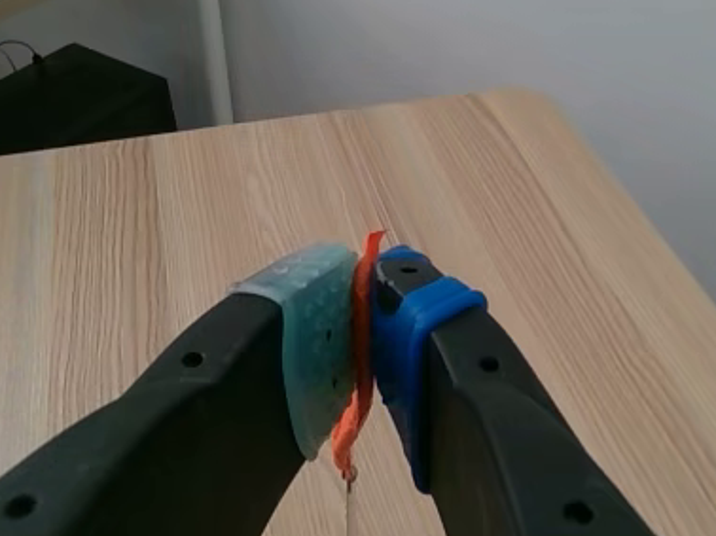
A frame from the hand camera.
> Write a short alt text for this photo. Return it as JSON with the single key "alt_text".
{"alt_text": "A dark two-fingered gripper pinches a thin orange strip above a light wood-grain table."}
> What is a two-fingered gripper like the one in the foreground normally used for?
Grasping and holding objects
> Estimate the distance from the camera to the point at column 281, row 74. Measure in cm.
Approx. 121.1 cm.
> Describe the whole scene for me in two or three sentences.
A dark gripper with one teal fingertip and one blue fingertip is holding a thin orange item over a light wood-grain tabletop. A black box-like object with a thin cable sits at the upper left, and a plain pale grey wall is in the background.
